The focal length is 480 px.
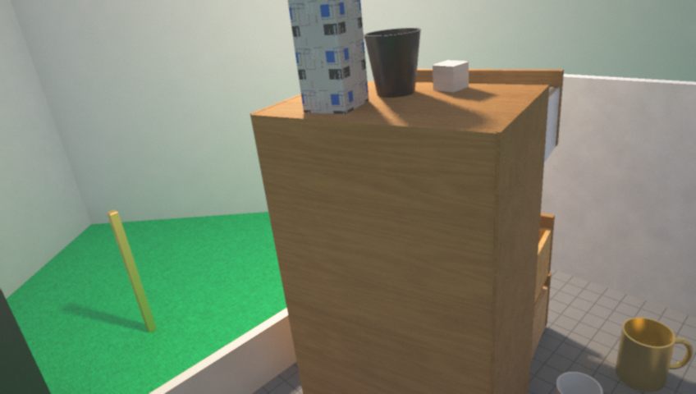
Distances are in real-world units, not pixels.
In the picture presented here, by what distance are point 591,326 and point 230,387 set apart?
2.483 feet

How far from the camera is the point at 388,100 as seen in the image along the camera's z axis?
68.6cm

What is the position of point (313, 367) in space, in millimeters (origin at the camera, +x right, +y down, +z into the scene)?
(-60, 302, 860)

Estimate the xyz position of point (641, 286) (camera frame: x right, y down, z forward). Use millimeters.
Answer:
(658, 200, 1088)

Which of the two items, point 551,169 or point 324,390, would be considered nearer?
point 324,390

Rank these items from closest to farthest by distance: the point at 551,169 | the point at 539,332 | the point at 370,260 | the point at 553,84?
the point at 370,260, the point at 553,84, the point at 539,332, the point at 551,169

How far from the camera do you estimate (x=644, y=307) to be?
1.073 meters

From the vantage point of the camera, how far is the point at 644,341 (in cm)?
91.5

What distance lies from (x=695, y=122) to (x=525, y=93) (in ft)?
1.604

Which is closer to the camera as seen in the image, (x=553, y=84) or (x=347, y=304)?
(x=347, y=304)

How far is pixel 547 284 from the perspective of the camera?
0.996m

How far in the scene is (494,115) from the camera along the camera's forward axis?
56.7 cm

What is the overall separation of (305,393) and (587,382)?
0.486 metres

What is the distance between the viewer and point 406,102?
2.186 ft

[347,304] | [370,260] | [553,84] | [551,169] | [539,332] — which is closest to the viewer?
[370,260]

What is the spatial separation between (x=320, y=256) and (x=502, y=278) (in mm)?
267

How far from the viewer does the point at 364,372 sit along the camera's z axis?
31.01 inches

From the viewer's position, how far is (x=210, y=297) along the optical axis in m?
2.612

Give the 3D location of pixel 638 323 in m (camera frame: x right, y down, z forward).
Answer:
(0.542, 0.236, 0.904)

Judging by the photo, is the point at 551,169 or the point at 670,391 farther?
the point at 551,169

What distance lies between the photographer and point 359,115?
0.629 metres

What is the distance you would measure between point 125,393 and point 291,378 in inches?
55.26

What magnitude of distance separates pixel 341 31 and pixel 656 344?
0.809 m
